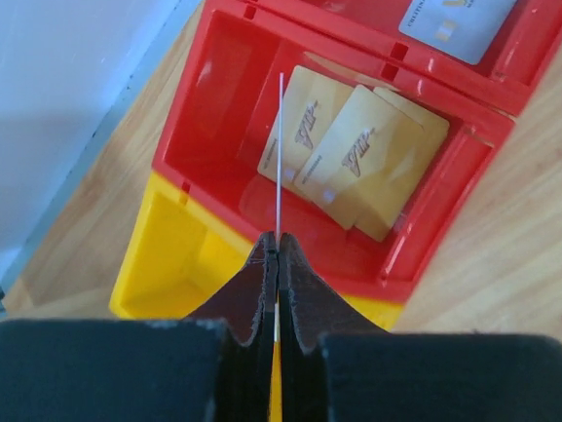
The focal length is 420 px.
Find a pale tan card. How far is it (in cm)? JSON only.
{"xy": [316, 95], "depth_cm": 29.6}
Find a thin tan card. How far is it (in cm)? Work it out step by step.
Position in the image: (364, 154)
Edge pixels: (327, 213), (396, 109)
Span in pixels = sqrt((396 - 327)**2 + (213 - 109)**2) = 125 px
True span ~ 8.4 cm
Distance = focal length * true span / span in pixels = 420 * 8.4 / 125 = 28.2 cm
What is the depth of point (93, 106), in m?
0.421
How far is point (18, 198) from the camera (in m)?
0.467
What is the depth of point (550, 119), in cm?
22.9
